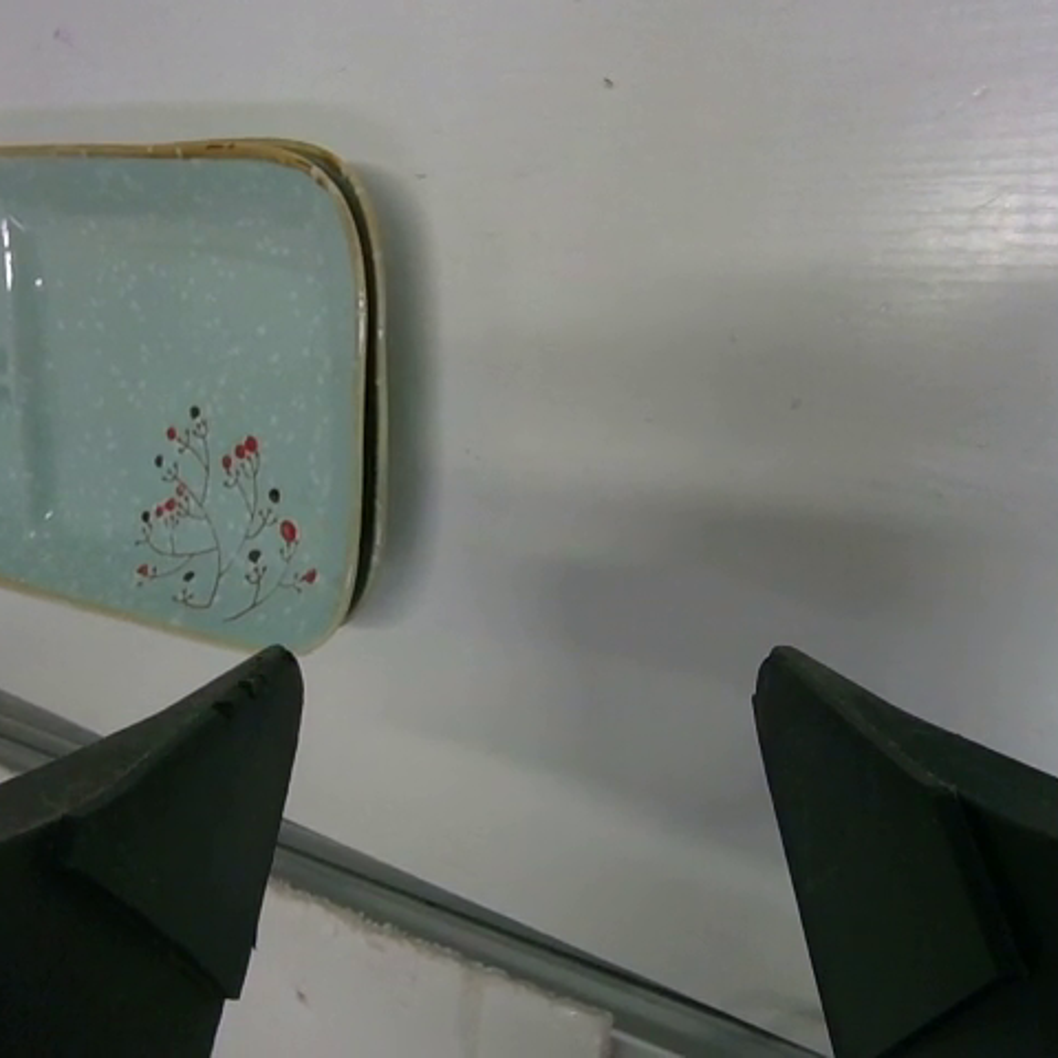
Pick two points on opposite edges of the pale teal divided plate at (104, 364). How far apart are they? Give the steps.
Physical span ≈ 13.6 cm
Edges: (108, 146), (121, 615)
Span in pixels = √((121 − 108)² + (615 − 146)²) = 469 px
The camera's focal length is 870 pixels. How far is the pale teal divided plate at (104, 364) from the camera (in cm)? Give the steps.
Distance = focal length × physical span ÷ span in pixels = 870 × 13.6 ÷ 469 = 25.2 cm
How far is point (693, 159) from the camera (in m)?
0.19
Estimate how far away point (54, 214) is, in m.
0.26
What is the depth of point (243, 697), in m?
0.12
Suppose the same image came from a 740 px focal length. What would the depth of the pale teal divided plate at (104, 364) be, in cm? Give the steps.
Distance = focal length × physical span ÷ span in pixels = 740 × 13.6 ÷ 469 = 21.5 cm
